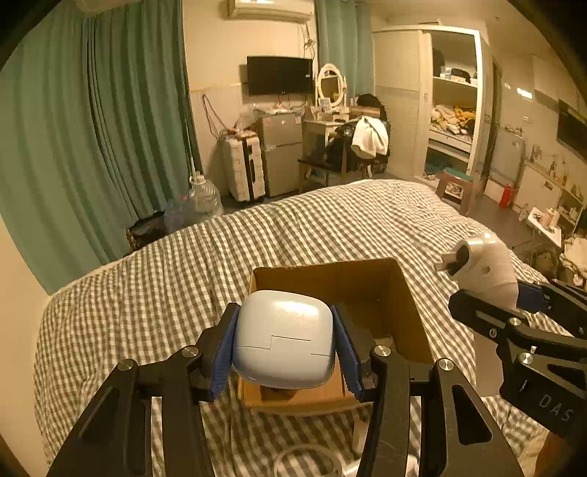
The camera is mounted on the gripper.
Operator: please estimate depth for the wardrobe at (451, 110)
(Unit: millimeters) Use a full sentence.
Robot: The camera sees the wardrobe at (451, 110) at a depth of 1698 millimeters.
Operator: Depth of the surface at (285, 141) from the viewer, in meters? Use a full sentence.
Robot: From the lens, the surface at (285, 141) is about 1.913 meters away.
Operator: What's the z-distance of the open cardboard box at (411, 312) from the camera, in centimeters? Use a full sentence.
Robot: Seen from the camera, the open cardboard box at (411, 312) lies at a depth of 25.8 centimeters.
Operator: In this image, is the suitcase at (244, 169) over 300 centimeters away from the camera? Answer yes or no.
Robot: No
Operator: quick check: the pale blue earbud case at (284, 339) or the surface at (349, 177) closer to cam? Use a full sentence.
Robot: In the comparison between the pale blue earbud case at (284, 339) and the surface at (349, 177), the closer to the camera is the pale blue earbud case at (284, 339).
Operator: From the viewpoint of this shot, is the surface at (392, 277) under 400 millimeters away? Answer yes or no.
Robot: Yes
